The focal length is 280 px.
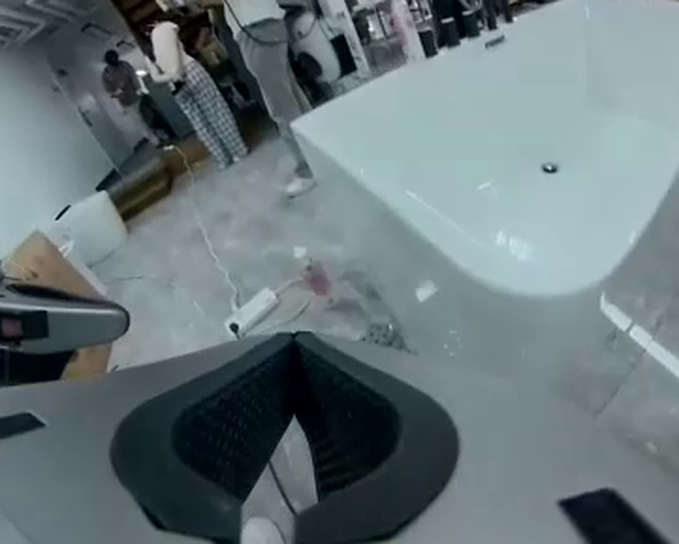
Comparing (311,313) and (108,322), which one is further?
(311,313)

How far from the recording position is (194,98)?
68.39 inches

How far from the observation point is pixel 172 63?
1.448 meters

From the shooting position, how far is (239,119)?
2.452 meters

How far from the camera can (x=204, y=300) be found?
1.205 metres

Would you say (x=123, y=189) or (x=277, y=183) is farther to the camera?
(x=123, y=189)

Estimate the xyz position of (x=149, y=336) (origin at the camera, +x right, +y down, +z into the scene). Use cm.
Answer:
(-84.3, 33.3, 116.0)

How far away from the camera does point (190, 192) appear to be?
6.953ft

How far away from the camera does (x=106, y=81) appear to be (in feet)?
7.295

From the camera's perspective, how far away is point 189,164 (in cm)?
261.1

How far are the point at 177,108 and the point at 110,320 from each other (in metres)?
3.234

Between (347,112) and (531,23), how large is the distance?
80.6 centimetres

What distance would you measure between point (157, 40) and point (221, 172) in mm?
1188

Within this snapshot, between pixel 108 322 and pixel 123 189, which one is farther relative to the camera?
pixel 123 189

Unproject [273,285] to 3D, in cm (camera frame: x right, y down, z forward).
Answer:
(-25.8, 5.7, 112.6)

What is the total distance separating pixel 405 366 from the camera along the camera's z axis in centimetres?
9.1

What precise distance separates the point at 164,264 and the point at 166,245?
21.8 centimetres

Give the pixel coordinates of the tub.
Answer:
(552,181)
